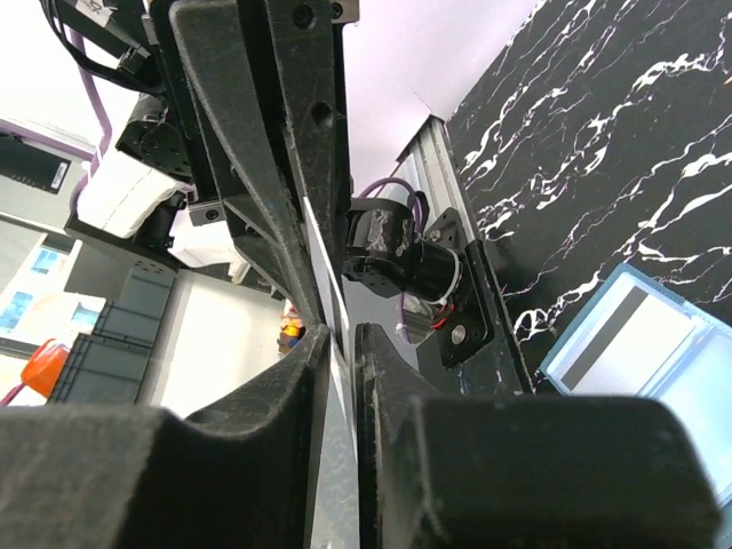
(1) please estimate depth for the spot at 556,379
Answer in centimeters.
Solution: ~34 centimeters
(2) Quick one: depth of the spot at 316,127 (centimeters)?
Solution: ~16 centimeters
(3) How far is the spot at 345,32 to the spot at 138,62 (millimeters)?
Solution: ~414 millimeters
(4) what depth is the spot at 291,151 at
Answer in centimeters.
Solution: ~16 centimeters
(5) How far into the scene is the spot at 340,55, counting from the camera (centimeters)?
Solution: ~17 centimeters
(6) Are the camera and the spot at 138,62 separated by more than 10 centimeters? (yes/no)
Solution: yes
